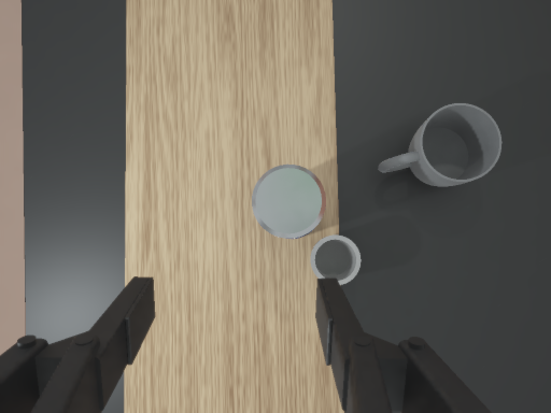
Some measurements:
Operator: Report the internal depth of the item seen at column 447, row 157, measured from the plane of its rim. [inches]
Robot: 2.8
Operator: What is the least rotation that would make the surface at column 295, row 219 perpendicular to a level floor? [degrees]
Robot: 90
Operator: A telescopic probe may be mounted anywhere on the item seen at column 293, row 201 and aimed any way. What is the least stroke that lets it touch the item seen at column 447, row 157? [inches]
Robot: 2.7
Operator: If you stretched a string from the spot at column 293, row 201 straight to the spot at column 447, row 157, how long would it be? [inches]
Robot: 8.5
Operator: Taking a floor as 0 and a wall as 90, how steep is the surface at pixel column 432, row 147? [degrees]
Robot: 0
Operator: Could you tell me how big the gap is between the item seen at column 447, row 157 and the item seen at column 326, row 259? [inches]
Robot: 3.1
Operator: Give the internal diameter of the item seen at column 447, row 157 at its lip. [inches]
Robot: 2.9
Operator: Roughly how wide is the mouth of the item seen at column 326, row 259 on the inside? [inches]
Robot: 1.6
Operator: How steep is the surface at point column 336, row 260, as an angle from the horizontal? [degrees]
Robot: 0
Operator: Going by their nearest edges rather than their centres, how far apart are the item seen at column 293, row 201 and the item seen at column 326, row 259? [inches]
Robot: 0.5
